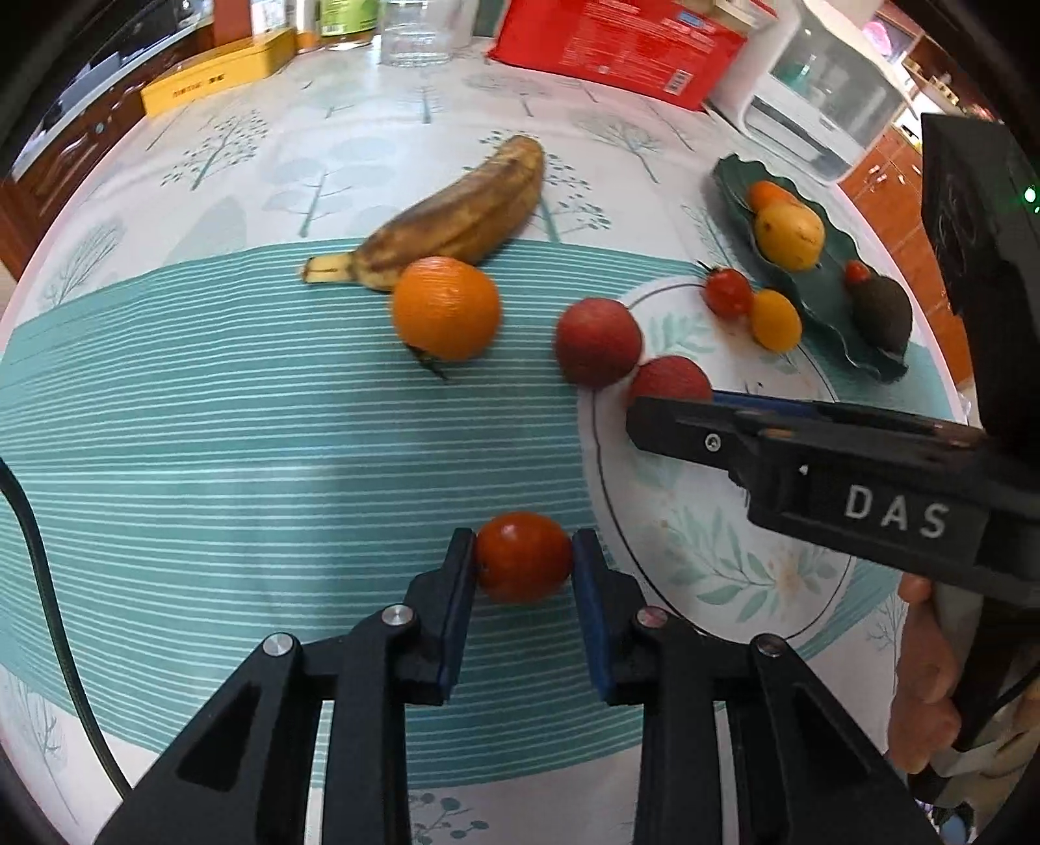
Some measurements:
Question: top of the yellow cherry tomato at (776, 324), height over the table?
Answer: It reaches 0.028 meters.

